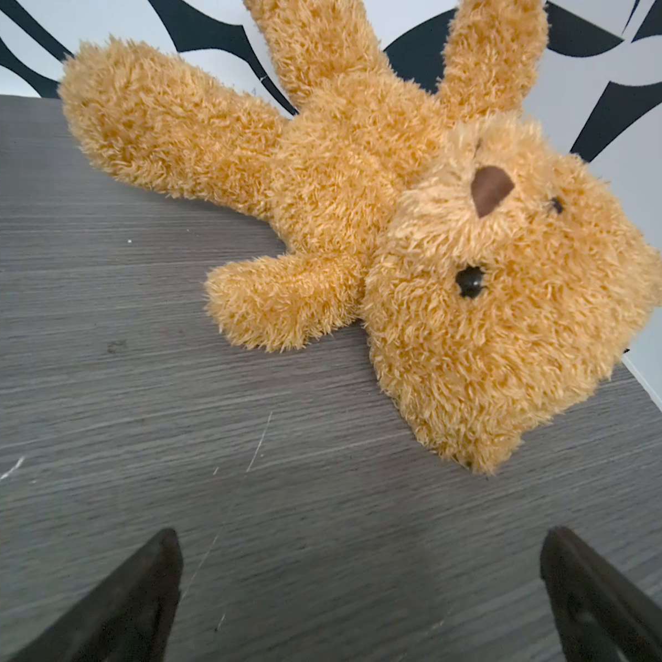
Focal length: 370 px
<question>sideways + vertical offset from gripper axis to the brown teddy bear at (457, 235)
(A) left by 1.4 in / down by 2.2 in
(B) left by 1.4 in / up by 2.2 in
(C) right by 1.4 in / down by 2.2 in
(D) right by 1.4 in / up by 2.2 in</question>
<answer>D</answer>
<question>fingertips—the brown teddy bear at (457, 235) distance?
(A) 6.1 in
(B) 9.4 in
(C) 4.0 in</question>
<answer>C</answer>
